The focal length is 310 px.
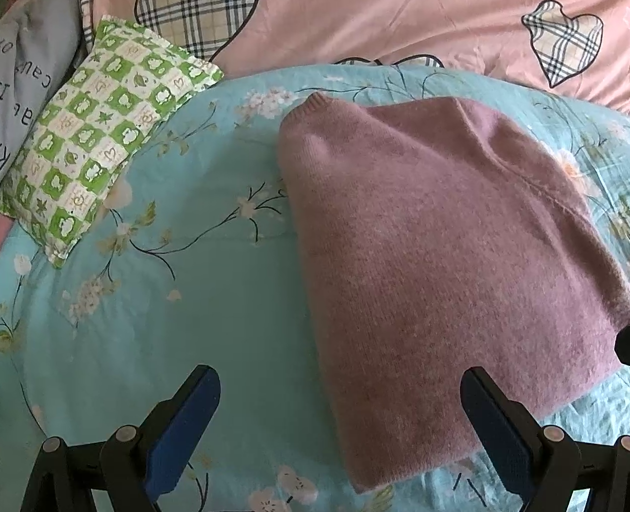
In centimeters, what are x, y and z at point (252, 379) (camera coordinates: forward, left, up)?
(18.9, 4.2, -8.1)

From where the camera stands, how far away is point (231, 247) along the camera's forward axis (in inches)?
10.23

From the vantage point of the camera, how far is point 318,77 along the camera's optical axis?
40.5 cm

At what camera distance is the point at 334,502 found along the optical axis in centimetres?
13.6

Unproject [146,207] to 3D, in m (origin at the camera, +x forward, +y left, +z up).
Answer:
(0.296, 0.184, 0.055)

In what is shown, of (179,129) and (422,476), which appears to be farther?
(179,129)

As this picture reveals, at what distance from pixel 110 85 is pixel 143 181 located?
0.516 ft

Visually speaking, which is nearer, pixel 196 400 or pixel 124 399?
pixel 196 400

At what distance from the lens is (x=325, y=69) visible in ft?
1.364

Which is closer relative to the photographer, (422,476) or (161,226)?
(422,476)

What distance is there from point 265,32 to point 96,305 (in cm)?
44.3

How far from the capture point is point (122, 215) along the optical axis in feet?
0.971

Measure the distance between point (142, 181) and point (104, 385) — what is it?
0.233 metres

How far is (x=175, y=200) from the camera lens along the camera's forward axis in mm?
298

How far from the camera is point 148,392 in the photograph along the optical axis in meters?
0.186

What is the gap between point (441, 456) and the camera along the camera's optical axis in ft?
0.359

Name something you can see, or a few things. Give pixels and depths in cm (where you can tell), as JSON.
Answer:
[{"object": "mauve knitted sweater", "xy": [436, 256]}, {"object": "teal flowered bedsheet", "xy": [186, 306], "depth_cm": 22.8}, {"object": "green-and-white checked pillow", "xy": [101, 141]}]

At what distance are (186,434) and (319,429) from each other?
11.2 centimetres
